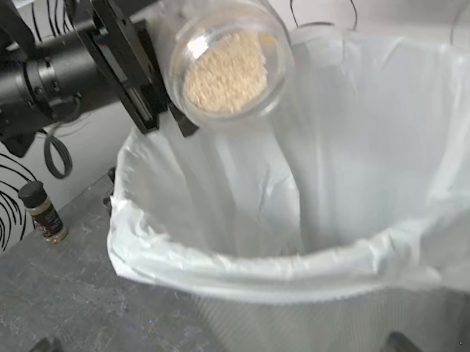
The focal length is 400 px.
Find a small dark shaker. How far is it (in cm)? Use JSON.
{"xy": [47, 217], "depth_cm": 68.5}
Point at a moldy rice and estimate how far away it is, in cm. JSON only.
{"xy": [224, 72], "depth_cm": 25.0}
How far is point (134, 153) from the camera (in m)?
0.314
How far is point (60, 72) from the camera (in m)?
0.268
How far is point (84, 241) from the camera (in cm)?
69.0
